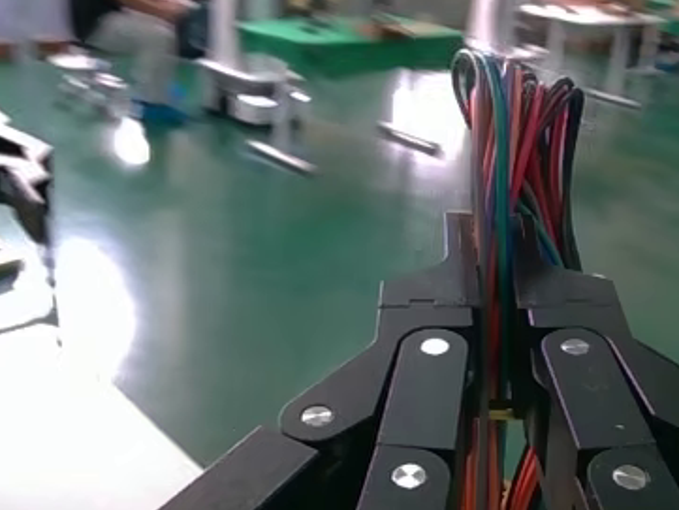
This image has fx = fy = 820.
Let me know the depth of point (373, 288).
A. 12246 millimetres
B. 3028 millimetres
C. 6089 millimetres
B
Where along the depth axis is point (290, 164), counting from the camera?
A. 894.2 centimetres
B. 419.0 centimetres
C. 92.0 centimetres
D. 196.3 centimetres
B
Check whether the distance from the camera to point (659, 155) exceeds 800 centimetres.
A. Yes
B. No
B
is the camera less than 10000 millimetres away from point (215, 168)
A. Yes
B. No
A
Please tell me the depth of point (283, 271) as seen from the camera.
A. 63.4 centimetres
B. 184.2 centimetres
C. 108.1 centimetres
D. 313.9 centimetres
D
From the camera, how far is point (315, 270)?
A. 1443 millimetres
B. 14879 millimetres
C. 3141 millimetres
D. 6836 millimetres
C
